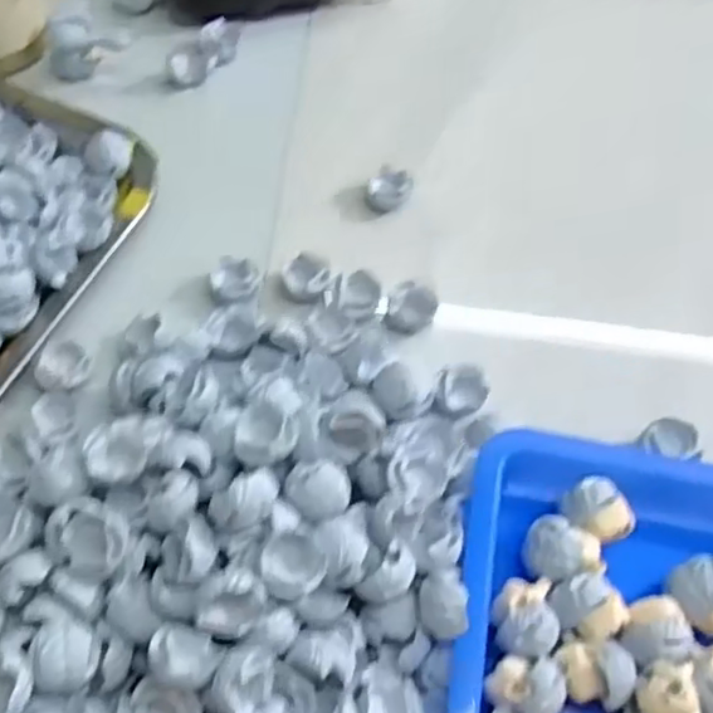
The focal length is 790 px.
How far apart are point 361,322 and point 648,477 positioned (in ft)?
0.454

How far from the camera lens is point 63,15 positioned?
1.468 ft

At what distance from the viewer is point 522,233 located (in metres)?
0.436

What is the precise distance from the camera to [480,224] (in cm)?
43.3

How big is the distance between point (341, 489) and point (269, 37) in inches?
11.81

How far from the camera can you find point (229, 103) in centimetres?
45.1

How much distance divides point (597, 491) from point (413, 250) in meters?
0.152

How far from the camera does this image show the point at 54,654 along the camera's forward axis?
250mm

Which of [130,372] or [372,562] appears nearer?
[372,562]

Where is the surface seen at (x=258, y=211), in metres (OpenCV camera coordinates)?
(-0.053, -0.074, 0.418)

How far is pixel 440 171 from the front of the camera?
443mm

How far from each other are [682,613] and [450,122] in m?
0.279

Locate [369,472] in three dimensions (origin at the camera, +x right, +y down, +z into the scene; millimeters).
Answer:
(3, 46, 307)

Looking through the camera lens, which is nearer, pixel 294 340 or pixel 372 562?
pixel 372 562

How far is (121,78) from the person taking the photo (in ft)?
1.486

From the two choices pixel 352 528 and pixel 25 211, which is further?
pixel 25 211

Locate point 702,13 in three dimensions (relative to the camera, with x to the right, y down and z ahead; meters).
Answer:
(0.197, -0.197, 0.507)

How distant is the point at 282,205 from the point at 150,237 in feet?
0.233

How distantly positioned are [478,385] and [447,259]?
0.271 ft

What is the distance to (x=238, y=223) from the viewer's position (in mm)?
411

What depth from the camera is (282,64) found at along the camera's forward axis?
0.464 metres
